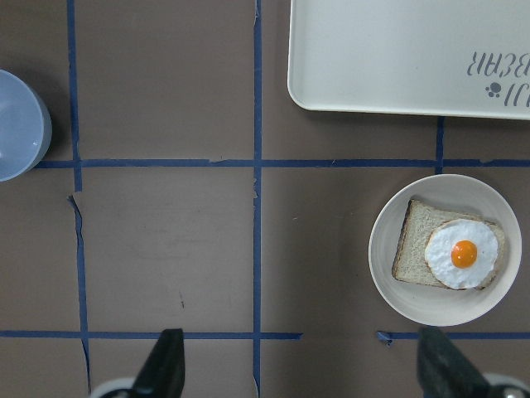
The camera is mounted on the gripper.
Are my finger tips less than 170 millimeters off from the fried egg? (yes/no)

No.

